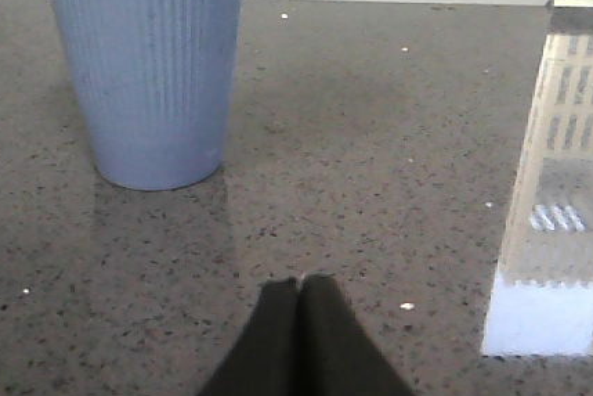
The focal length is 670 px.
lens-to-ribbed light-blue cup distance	248 mm.
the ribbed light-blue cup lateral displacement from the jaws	Left by 57 mm.
